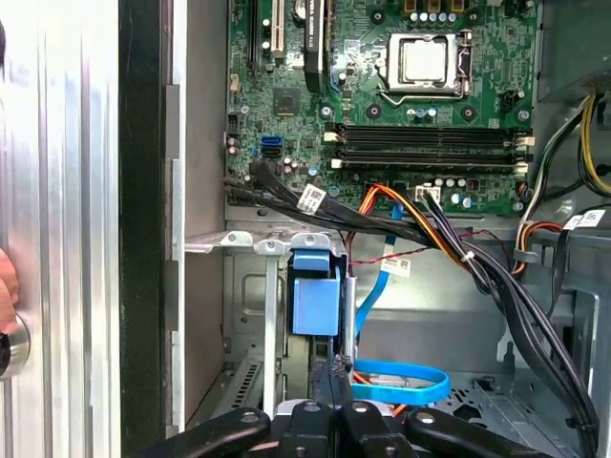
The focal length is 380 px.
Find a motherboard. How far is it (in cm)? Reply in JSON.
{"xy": [404, 94], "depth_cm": 30.2}
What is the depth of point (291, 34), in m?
0.301
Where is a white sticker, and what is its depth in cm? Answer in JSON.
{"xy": [312, 196], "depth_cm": 24.0}
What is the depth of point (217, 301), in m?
0.313
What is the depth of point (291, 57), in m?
0.303
